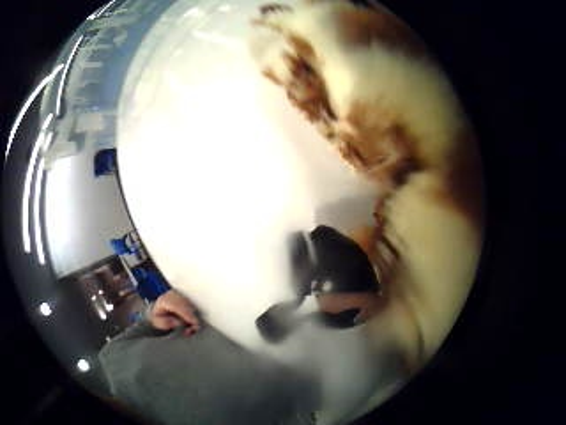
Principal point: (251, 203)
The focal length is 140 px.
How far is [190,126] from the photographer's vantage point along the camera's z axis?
0.515ft

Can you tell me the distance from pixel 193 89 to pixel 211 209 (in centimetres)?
16.7

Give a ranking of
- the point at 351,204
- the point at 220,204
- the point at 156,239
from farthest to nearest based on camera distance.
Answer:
the point at 156,239, the point at 220,204, the point at 351,204

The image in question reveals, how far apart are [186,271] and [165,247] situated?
63 millimetres

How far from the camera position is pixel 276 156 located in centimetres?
13.0

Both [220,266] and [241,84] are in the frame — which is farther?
[220,266]

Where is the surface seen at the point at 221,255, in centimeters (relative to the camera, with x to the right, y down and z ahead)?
(-4.0, 7.3, 18.1)

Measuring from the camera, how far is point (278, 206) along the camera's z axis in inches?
5.47

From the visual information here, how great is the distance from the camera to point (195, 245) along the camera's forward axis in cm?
19.7

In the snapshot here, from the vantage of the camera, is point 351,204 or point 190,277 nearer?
point 351,204

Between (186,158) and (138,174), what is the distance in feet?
0.501

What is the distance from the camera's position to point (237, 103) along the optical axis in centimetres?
12.7

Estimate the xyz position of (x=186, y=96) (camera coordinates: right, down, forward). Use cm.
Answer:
(-8.9, -14.8, 14.7)

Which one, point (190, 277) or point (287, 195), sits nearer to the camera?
point (287, 195)

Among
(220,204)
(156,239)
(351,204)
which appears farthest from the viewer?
(156,239)

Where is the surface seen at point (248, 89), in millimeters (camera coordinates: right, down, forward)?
(-3, -122, 119)

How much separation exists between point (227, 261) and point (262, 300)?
76 millimetres

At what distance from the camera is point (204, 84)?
0.440 ft

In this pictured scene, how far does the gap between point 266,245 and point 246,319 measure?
15.4 cm

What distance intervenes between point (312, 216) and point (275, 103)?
0.119 metres

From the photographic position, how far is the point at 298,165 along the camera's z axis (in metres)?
0.125

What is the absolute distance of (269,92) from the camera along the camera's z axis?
113 millimetres

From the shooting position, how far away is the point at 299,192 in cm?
12.8
